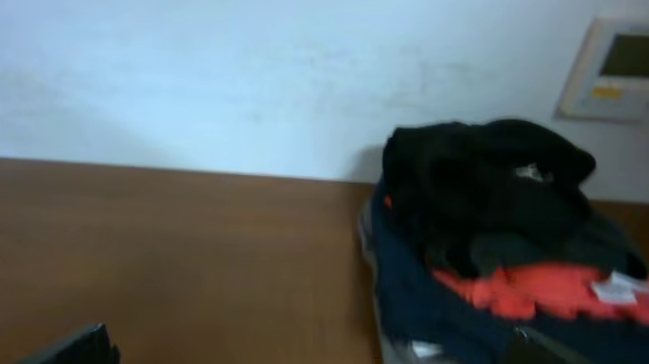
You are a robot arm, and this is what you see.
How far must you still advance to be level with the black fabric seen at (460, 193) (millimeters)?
292 millimetres
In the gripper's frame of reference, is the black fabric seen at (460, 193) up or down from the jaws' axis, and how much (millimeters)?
down: 95 millimetres
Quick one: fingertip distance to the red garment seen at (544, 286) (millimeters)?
353 millimetres
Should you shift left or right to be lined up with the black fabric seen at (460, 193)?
right
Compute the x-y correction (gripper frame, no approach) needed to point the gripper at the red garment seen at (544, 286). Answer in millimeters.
right: 211 millimetres and down: 160 millimetres
